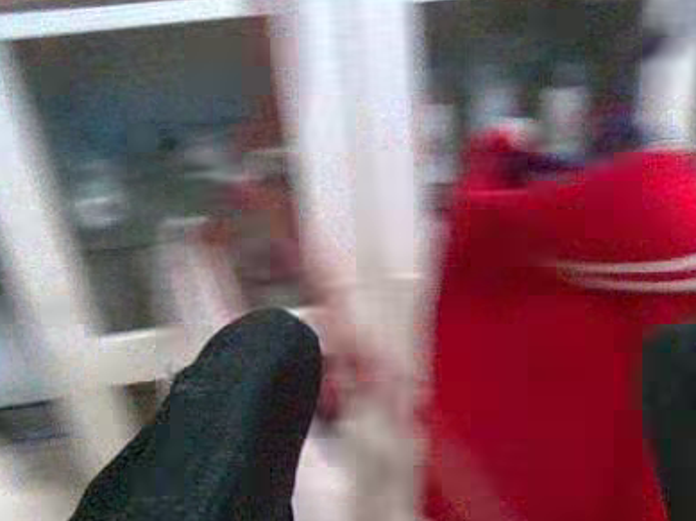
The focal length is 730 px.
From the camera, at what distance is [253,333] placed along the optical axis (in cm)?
9.1

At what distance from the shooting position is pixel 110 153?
821 mm

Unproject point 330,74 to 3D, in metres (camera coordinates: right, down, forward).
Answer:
(-0.016, -0.173, 0.687)

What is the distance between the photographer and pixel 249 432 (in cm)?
7.1

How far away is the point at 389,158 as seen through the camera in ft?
2.399

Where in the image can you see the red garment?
(611,332)

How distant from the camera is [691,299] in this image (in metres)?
0.184

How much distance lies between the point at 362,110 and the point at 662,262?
1.780 feet

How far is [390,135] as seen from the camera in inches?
28.36

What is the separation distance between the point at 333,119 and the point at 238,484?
66.1cm

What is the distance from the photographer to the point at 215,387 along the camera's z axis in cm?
7.7

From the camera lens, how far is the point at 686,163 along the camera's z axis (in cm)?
18.4

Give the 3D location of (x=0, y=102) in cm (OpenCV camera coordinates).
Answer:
(-30.4, -13.8, 67.2)
